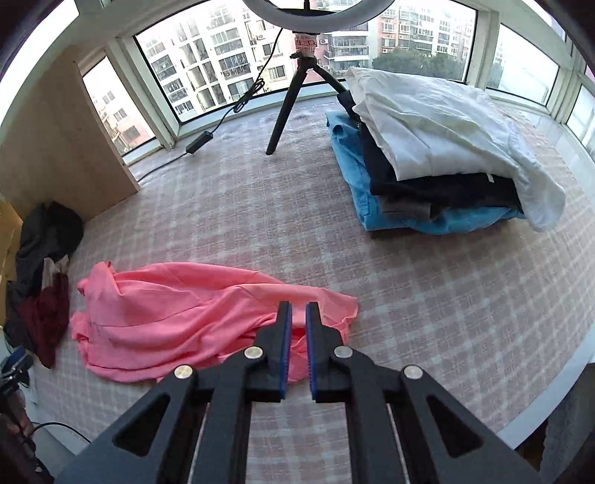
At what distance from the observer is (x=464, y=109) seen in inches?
8.19

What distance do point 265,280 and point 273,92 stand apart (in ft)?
1.60

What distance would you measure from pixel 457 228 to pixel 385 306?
5.48 inches

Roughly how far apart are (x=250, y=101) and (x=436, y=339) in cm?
62.6

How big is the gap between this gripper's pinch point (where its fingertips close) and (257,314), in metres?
0.12

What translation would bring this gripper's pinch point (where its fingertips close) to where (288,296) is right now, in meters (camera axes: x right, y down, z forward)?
(-0.012, 0.017, 0.121)

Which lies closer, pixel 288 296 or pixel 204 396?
pixel 204 396

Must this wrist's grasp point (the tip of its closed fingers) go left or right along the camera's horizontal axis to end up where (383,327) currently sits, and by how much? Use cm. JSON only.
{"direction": "right", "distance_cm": 9.9}

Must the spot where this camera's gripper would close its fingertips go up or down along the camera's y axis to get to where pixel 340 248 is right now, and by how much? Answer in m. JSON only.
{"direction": "up", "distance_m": 0.035}

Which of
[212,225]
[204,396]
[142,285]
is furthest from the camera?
[212,225]

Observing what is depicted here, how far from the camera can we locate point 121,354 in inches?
8.84

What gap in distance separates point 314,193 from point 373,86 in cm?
18.2

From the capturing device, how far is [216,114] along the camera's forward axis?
488 millimetres

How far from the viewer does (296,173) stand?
366mm

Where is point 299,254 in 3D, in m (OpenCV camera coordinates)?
(0.002, 0.008, 0.302)

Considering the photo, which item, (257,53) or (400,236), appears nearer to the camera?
(400,236)

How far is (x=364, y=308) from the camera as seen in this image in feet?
0.84

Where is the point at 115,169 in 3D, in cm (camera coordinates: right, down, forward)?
(-41.7, -17.7, 37.5)

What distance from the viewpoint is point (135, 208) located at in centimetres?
40.8

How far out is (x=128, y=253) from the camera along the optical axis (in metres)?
0.35

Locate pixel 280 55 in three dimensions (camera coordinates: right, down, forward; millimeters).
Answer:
(-40, -450, 395)

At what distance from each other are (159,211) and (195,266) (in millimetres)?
200

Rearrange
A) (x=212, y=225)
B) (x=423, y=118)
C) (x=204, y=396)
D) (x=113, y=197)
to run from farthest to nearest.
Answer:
(x=113, y=197), (x=212, y=225), (x=423, y=118), (x=204, y=396)

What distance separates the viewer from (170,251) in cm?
33.6

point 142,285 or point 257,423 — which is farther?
point 142,285

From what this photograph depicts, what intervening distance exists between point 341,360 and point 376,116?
249 millimetres

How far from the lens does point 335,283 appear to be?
0.28 meters
